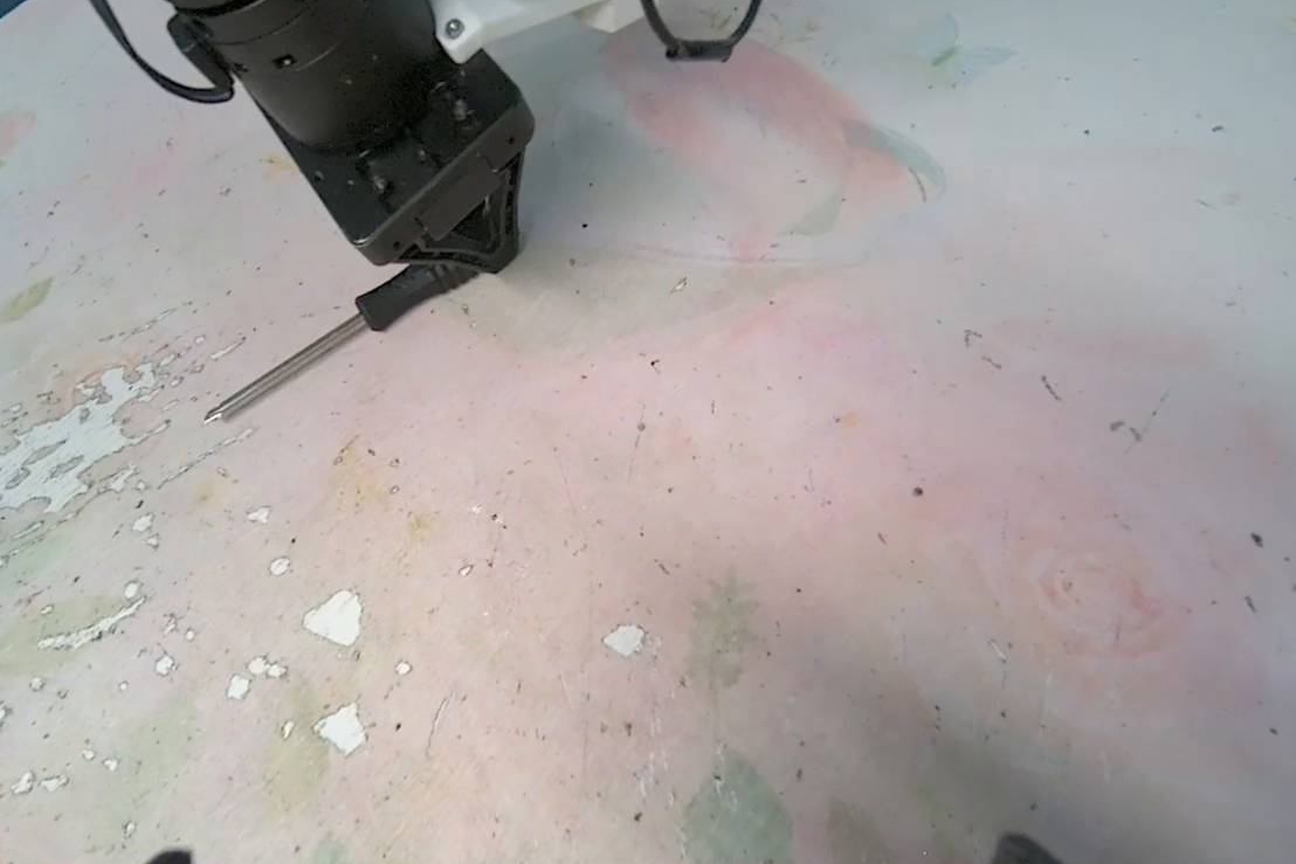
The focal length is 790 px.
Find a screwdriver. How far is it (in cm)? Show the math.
Pixel: (425, 280)
Edges: (226, 397), (456, 262)
Size in the image = sqrt((456 - 226)^2 + (397 - 262)^2) = 267 px
Actual size ≈ 11.0 cm
Distance = focal length * actual size / size in the image = 790 * 11.0 / 267 = 32.5 cm
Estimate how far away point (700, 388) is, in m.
0.293
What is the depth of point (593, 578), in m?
0.264
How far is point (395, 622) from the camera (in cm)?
26.8
